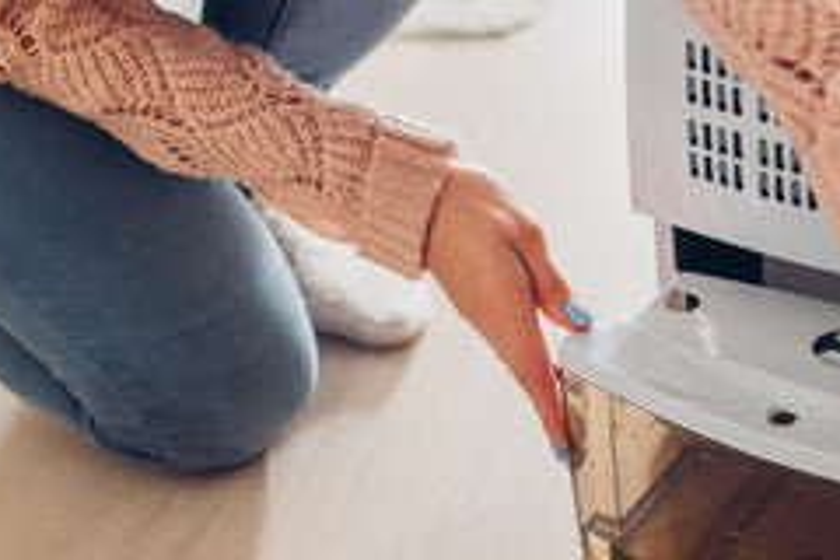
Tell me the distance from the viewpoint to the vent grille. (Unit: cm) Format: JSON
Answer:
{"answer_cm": 119.3}
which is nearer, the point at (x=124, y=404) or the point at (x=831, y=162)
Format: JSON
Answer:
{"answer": "point at (x=831, y=162)"}
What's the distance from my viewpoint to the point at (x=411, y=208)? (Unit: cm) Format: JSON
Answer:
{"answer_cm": 119.7}
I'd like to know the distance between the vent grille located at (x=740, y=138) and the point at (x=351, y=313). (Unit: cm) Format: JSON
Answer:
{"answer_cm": 43.8}
